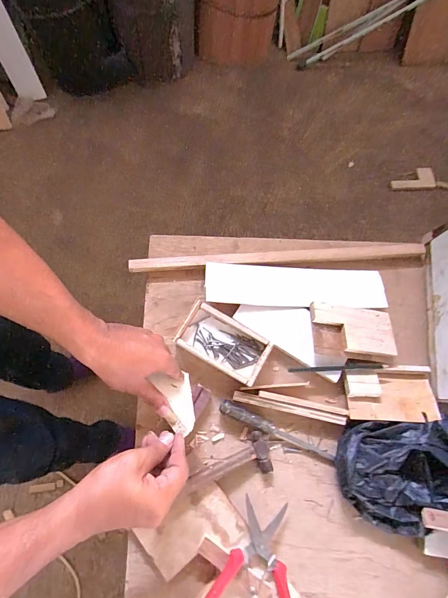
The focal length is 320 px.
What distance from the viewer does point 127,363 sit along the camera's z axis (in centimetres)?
39.4

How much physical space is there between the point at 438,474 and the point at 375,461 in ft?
0.291

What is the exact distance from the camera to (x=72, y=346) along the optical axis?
36.1 centimetres

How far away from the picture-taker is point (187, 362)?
0.532m

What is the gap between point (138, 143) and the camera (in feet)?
4.499

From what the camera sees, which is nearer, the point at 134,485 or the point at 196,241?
the point at 134,485

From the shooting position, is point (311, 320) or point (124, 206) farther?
point (124, 206)

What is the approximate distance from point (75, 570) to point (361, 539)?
37.31 inches

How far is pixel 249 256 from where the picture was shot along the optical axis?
56.8 cm

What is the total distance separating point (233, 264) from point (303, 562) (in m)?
0.466

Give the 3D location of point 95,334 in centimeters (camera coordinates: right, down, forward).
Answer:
(-15.2, 4.2, 37.5)

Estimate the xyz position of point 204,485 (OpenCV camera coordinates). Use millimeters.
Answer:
(-29, 271, 462)

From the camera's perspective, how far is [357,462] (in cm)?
47.4

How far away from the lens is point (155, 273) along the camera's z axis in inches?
22.41

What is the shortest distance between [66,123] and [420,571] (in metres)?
1.762

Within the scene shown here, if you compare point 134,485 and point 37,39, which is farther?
point 37,39

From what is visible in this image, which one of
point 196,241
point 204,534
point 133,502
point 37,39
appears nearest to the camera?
point 133,502

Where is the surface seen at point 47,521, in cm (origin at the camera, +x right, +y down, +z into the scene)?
(-17.1, 21.6, 30.8)

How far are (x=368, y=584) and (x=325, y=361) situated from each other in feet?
1.050

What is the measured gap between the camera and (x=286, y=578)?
434 mm

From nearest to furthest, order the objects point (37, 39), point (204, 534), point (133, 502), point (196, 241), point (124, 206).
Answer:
point (133, 502) < point (204, 534) < point (196, 241) < point (37, 39) < point (124, 206)

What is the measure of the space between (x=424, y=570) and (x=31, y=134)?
1838mm

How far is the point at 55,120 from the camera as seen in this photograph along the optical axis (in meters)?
1.365
